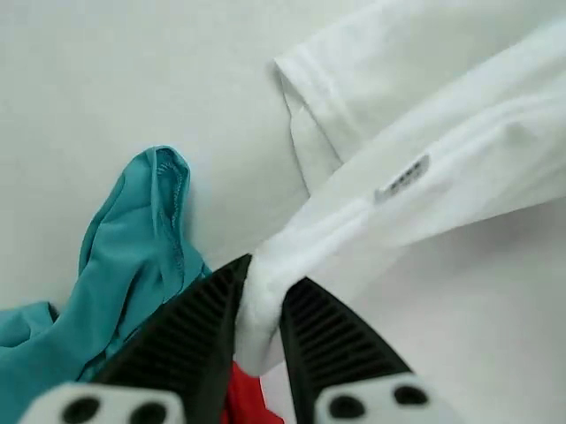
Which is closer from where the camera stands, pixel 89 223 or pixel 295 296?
pixel 295 296

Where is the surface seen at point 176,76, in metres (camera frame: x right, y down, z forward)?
(-0.072, -0.090, 0.268)

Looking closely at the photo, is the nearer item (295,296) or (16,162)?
(295,296)

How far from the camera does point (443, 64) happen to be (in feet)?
0.767

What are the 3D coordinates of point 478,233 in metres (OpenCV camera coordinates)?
(0.116, 0.013, 0.239)

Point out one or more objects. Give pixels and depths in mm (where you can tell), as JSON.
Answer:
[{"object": "teal shirt", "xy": [125, 266], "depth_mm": 251}, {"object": "white shirt", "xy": [424, 169]}]

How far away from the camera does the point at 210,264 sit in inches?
10.87

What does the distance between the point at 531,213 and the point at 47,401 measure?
24.8 centimetres

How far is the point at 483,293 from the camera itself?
0.792 ft

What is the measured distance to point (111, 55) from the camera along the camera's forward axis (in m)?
0.276

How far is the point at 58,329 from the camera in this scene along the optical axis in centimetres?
25.5

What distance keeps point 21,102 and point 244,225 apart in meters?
0.191

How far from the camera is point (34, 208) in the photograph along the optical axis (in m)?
0.300

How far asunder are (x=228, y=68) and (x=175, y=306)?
19.6cm

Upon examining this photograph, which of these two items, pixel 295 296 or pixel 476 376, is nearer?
pixel 295 296

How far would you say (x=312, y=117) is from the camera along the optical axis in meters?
0.250

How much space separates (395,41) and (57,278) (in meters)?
0.288

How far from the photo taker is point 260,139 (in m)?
0.260
